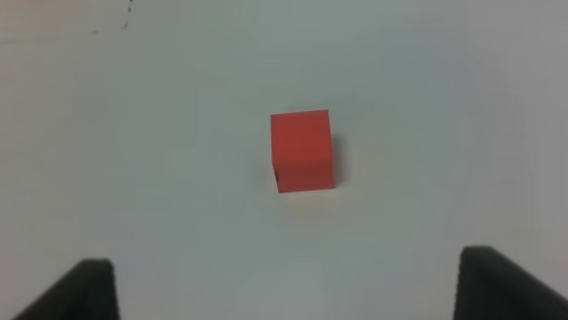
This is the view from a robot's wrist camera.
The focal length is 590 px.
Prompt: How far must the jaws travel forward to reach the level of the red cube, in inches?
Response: 9.2in

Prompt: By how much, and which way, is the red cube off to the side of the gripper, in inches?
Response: right: 1.2in

